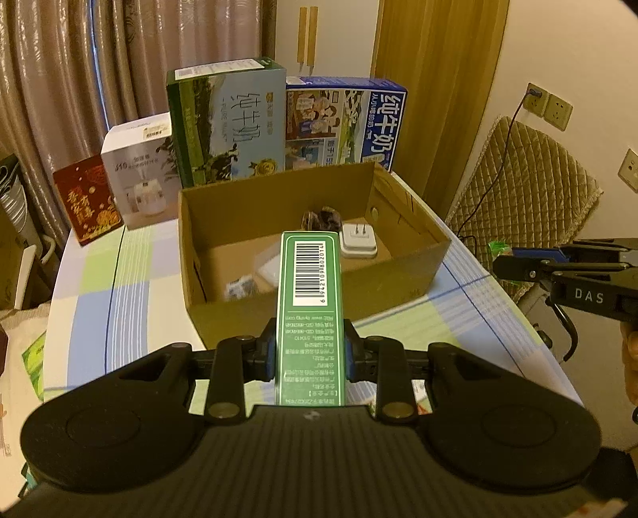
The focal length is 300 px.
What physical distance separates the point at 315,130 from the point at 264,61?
0.597 ft

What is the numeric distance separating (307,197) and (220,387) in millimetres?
452

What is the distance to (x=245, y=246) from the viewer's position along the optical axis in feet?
1.69

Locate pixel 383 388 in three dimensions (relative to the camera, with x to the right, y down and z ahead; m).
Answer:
(0.019, 0.036, 0.071)

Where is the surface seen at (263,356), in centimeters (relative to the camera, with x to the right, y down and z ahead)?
(-1.8, 3.8, 10.5)

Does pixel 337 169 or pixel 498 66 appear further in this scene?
pixel 498 66

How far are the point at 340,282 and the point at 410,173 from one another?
87.9cm

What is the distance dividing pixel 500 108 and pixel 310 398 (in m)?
1.08

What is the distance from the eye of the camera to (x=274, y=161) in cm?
56.6

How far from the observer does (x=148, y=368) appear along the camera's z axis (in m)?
0.08

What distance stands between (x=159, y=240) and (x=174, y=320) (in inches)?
7.31

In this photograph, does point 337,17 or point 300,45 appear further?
point 300,45

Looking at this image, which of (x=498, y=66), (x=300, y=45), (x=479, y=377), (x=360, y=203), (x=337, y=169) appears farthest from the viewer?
(x=300, y=45)

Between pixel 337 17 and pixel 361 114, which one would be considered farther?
pixel 337 17

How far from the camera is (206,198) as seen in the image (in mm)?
430

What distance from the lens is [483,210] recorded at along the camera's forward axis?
0.90 metres

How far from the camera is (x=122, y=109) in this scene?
41.56 inches

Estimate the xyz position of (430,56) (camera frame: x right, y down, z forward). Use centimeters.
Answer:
(31.9, -52.9, 62.5)

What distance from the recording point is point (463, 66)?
680 millimetres

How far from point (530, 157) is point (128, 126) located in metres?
1.04

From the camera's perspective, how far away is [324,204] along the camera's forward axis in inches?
20.85

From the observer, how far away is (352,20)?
23.65 inches

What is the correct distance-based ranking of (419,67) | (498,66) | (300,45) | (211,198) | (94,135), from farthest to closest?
(94,135), (300,45), (498,66), (419,67), (211,198)
